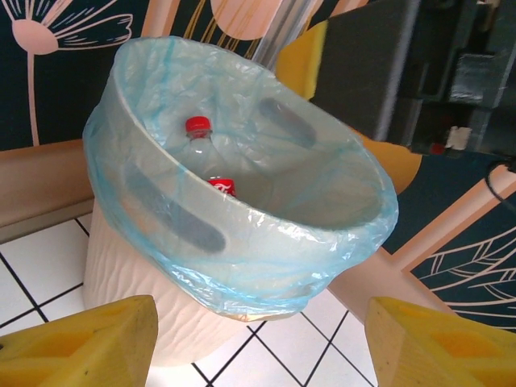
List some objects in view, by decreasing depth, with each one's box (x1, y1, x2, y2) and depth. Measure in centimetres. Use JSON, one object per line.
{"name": "clear plastic bottle", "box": [179, 116, 235, 197], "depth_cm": 40.5}
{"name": "blue plastic bag", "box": [84, 37, 397, 321], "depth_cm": 36.0}
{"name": "white trash bin", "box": [83, 203, 247, 366], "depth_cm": 29.8}

